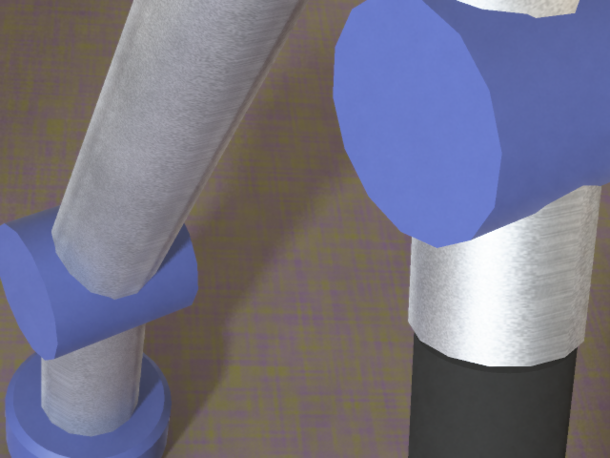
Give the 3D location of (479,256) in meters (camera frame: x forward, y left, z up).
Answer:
(0.310, -0.045, -0.007)

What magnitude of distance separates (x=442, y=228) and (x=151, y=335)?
429 millimetres

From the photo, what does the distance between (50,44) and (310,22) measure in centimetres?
20.4

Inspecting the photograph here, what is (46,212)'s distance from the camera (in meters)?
0.538

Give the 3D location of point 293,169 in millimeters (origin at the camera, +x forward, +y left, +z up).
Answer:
(825, 8, 41)

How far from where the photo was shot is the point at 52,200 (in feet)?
2.520

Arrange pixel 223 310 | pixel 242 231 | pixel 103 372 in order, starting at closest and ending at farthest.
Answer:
pixel 103 372, pixel 223 310, pixel 242 231

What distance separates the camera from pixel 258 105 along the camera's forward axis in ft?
2.842

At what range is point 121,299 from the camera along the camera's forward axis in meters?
0.531

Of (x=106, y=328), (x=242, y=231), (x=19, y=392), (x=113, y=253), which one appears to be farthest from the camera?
(x=242, y=231)

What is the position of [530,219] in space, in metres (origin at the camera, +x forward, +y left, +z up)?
(0.303, -0.057, 0.002)

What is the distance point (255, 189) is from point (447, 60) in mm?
531

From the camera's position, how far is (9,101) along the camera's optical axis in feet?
2.712

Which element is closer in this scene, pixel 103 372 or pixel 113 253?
pixel 113 253

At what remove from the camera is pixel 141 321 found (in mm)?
551

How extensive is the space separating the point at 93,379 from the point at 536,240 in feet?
1.054

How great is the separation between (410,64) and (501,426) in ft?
0.348

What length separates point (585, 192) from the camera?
0.307 meters

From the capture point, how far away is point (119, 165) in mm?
433

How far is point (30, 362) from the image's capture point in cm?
63.6

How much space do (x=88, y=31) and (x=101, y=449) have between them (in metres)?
0.391

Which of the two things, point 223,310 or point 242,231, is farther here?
point 242,231
